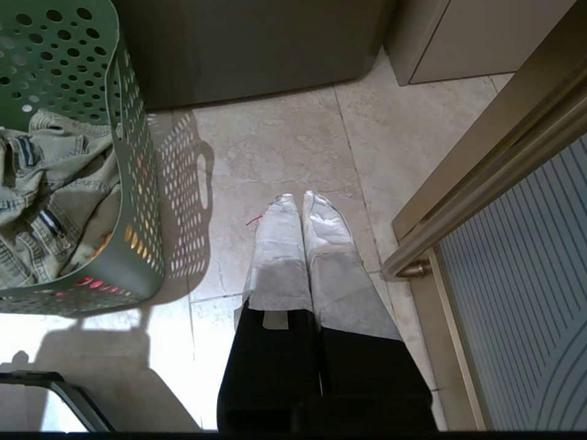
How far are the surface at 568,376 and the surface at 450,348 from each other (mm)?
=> 201
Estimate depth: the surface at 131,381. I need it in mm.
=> 587
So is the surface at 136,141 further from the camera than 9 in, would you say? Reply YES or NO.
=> YES
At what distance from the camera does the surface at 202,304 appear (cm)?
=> 63.8
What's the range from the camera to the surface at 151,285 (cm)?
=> 55.9
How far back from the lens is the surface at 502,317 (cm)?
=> 46.0
